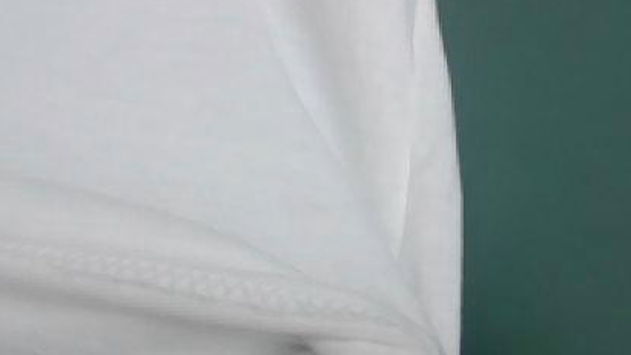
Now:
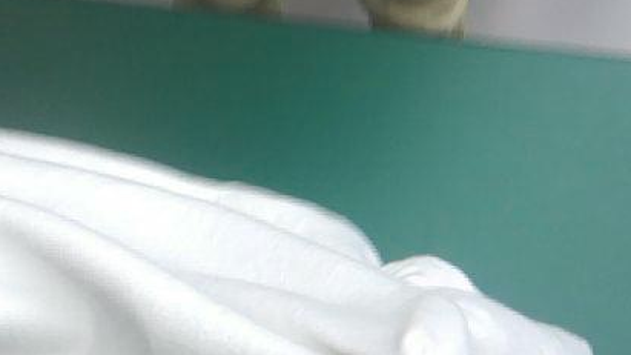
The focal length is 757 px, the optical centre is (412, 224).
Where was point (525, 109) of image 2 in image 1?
out of view
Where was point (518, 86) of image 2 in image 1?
out of view
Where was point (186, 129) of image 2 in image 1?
out of view
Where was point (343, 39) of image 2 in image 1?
out of view
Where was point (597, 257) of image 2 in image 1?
out of view
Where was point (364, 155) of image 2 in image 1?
out of view
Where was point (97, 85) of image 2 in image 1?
out of view
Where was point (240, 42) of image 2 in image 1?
out of view
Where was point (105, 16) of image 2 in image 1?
out of view
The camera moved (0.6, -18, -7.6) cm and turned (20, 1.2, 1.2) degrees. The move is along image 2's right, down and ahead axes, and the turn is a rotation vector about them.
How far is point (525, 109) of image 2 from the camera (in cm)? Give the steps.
Match in image 1: out of view, so can't triangulate
Depth by eye: about 45.4 cm
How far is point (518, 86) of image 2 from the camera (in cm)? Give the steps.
Match in image 1: out of view, so can't triangulate
Depth by eye: about 46.3 cm
